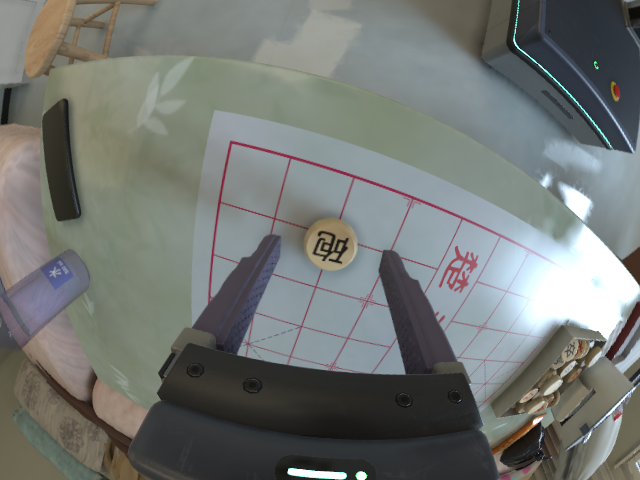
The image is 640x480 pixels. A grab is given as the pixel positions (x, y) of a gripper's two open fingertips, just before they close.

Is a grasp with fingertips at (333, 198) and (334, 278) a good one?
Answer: Yes

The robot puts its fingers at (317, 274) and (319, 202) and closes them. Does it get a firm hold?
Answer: Yes

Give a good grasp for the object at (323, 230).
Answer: [[291, 238], [370, 243]]

